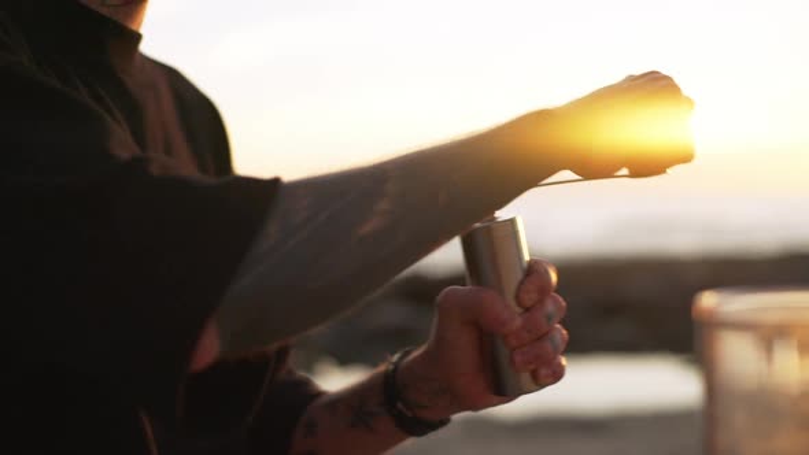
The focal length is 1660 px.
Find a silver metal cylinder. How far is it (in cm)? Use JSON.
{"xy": [502, 277], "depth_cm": 123.7}
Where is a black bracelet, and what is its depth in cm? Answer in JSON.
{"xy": [399, 404], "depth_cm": 156.4}
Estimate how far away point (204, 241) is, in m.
1.069
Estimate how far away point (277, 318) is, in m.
1.063
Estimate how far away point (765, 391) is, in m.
1.198
